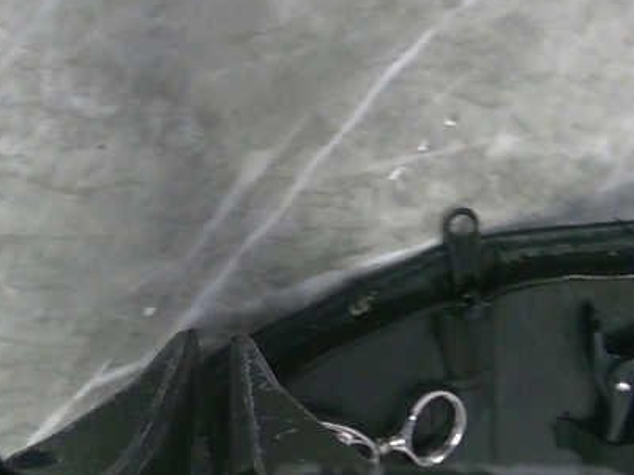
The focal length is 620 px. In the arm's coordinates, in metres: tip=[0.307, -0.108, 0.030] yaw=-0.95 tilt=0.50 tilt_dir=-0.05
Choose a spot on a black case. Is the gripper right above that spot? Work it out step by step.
Black case: at (519, 321)
Where the gripper would land: (192, 303)
Gap right in the image ~ 0.101 m
Gap up in the image ~ -0.018 m
Image right, in the arm's axes = (cos(yaw), sin(yaw)) = (cos(-0.95), sin(-0.95)) = (0.582, -0.813)
Image up, in the arm's axes = (-sin(yaw), cos(yaw)) = (0.813, 0.582)
Move = gap right * image right + gap up * image up = 0.101 * (0.582, -0.813) + (-0.018) * (0.813, 0.582) = (0.044, -0.093) m
Target = tip + move = (0.307, -0.108) + (0.044, -0.093) = (0.351, -0.201) m
Distance to move = sqrt(0.044**2 + (-0.093)**2) = 0.103 m
Lined up (within 0.02 m)? 0.103 >= 0.02, so no
